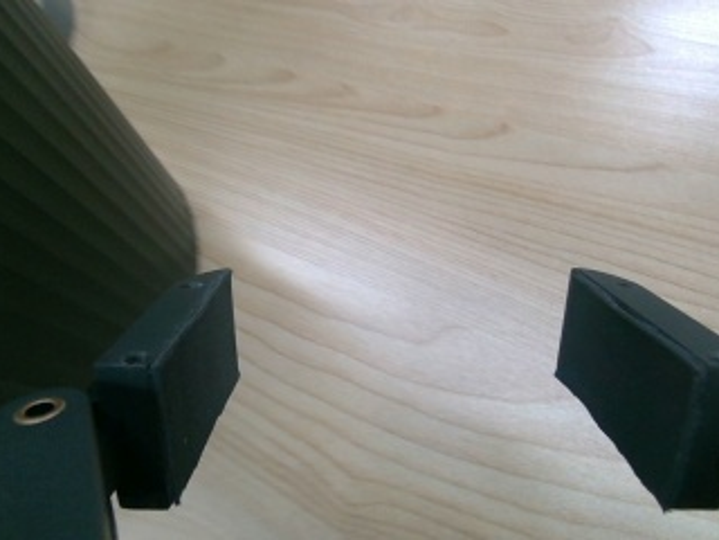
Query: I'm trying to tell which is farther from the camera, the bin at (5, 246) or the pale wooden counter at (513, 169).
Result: the pale wooden counter
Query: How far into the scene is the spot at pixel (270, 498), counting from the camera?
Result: 7.0 in
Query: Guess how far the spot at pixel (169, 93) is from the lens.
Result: 11.0 in
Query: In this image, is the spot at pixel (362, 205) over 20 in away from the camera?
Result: nope
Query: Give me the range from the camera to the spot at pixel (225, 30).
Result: 11.5 in
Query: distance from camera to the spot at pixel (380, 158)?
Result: 9.0 in
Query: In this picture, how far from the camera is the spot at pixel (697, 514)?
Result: 5.8 in
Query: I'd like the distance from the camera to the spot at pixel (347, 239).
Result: 8.5 in
